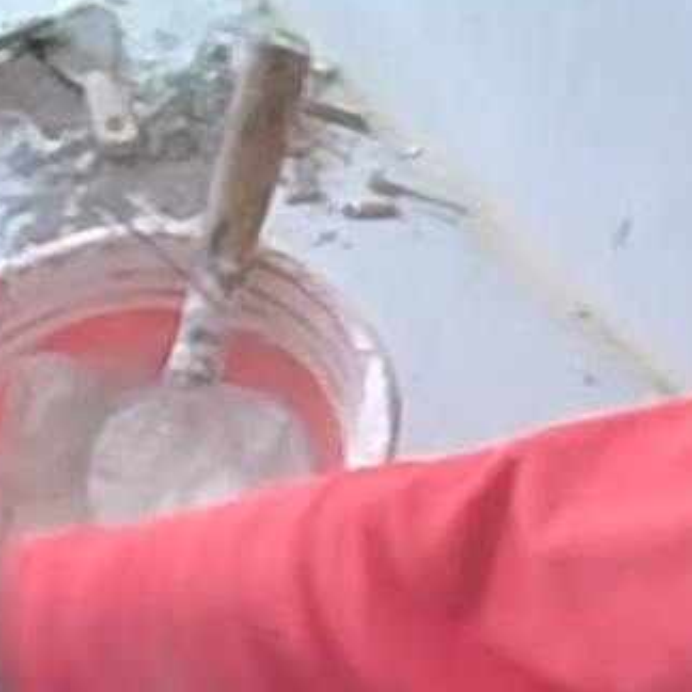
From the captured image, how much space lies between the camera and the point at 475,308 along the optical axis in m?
1.037

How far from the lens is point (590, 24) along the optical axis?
87.0cm

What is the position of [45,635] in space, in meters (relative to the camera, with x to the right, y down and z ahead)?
(-0.084, 0.081, 0.468)

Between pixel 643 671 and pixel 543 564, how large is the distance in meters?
0.036

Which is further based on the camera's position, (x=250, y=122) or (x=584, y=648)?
(x=250, y=122)

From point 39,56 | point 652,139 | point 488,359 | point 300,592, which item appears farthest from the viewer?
point 39,56

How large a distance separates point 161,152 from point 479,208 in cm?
22.1

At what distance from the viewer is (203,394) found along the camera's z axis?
84.9cm

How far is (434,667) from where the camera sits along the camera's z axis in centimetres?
41.5

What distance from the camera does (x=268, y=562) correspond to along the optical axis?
0.440m

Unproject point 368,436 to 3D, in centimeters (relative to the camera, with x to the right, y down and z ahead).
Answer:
(1.0, 4.2, 77.8)

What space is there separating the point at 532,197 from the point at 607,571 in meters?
0.657

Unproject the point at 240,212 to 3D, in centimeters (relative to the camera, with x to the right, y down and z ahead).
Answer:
(-5.3, -6.7, 81.1)

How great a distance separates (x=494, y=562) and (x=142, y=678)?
11.4 centimetres

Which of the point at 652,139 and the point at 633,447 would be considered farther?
the point at 652,139

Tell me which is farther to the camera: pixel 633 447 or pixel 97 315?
pixel 97 315

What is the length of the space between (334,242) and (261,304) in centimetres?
23.4

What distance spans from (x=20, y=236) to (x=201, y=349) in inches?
10.78

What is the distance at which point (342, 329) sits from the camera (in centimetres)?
83.0

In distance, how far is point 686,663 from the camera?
1.149 feet

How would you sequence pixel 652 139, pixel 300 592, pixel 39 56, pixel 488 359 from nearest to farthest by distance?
pixel 300 592 → pixel 652 139 → pixel 488 359 → pixel 39 56

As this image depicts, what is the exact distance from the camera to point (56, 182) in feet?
3.546

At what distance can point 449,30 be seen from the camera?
105.1 cm
